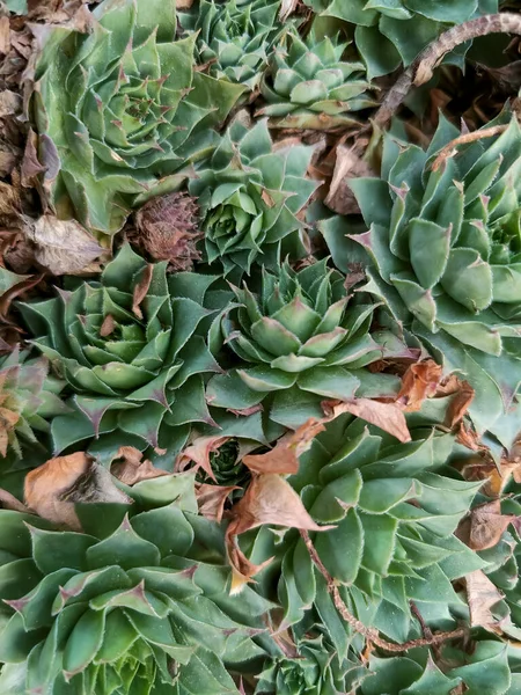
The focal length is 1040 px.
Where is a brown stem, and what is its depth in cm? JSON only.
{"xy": [359, 624], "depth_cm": 31.5}
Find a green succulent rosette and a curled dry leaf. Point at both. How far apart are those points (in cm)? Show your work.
Green succulent rosette: at (375, 531), depth ≈ 31.2 cm
Curled dry leaf: at (68, 488), depth ≈ 30.4 cm
Gap across the image ≈ 9.2 cm
Depth gap = 31.2 - 30.4 = 0.8 cm
Distance = √(gap across the image² + depth gap²) = √(9.2² + 0.8²) = 9.2 cm
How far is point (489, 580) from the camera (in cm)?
34.4
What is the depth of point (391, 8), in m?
0.335
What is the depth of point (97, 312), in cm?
31.6
